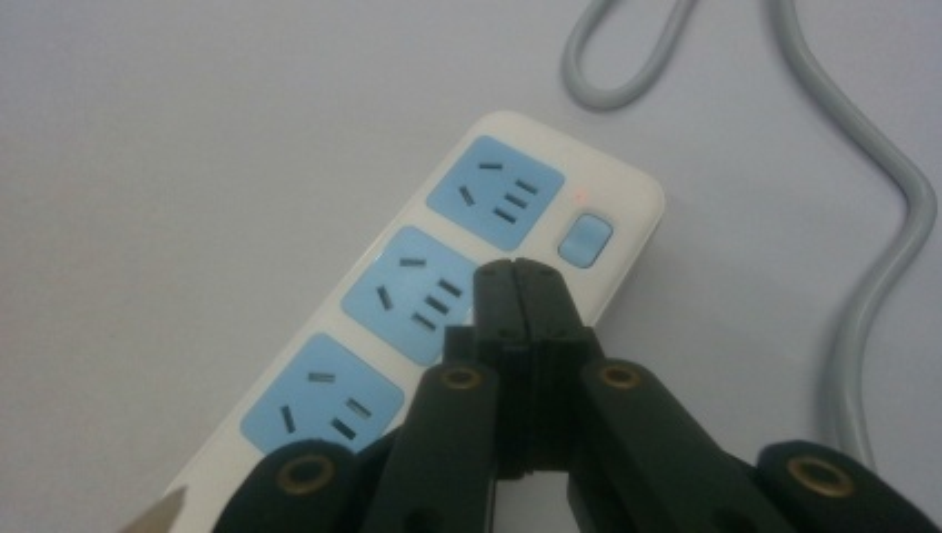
the small blue switch seen at 585,238, width
about 1.1 centimeters
